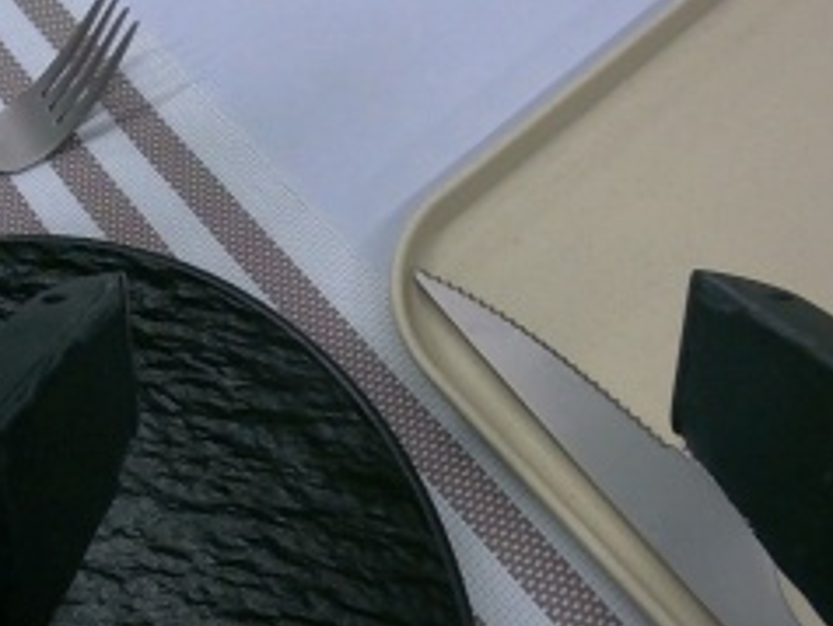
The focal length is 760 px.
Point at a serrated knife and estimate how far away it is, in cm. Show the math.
Location: (659, 484)
Edge pixels: (608, 495), (662, 445)
Size in pixels = √((662 - 608)² + (495 - 445)²) = 74 px
Physical size ≈ 1.8 cm
Distance = focal length × physical size / size in pixels = 760 × 1.8 / 74 = 18.5 cm
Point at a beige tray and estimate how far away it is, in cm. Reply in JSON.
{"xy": [824, 141], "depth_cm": 20.8}
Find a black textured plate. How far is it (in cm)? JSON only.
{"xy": [271, 571], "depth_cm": 15.7}
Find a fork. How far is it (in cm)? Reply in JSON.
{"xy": [40, 117], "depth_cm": 22.9}
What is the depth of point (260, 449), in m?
0.166
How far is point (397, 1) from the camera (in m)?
0.240
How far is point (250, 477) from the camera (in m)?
0.164
